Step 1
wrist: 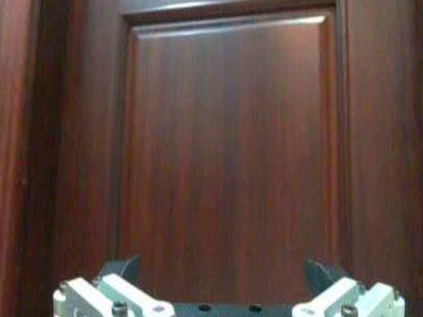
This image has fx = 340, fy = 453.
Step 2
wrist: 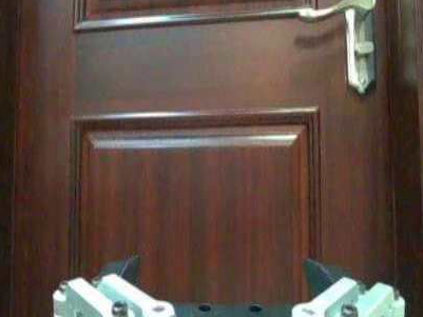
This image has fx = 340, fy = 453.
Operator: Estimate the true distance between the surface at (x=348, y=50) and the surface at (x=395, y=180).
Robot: I'd say 17.8 cm.
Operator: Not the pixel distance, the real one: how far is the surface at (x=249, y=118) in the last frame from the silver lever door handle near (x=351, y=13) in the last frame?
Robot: That's roughly 21.7 cm.
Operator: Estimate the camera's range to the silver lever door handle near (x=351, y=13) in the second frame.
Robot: I'd say 58.4 cm.
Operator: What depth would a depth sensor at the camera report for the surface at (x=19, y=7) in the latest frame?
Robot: About 66.6 cm from the camera.
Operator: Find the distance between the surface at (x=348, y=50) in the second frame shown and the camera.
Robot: Its depth is about 58.9 cm.
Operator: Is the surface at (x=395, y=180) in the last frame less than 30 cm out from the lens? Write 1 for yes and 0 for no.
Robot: 0
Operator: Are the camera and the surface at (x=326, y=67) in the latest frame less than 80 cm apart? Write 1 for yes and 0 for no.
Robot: 1
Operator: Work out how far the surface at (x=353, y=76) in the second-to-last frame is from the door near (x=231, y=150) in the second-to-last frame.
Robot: Roughly 23.8 cm.
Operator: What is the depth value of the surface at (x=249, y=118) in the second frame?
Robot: Approximately 61.1 cm.
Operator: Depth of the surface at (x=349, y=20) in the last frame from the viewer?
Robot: Roughly 58.6 cm.
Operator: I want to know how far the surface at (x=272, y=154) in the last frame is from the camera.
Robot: It's about 60.3 cm away.
